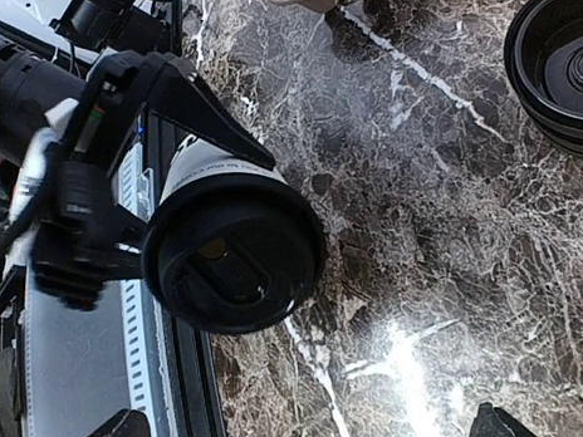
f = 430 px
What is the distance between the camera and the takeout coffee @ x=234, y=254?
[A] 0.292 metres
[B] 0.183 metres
B
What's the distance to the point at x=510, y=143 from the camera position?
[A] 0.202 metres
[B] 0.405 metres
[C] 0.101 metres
A
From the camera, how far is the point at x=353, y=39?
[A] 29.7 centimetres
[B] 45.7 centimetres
A
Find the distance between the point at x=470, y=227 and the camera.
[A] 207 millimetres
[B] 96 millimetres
A
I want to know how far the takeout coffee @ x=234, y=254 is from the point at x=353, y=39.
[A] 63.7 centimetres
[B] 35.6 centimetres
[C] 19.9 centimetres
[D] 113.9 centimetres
C
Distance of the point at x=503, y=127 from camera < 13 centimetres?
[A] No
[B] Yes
A
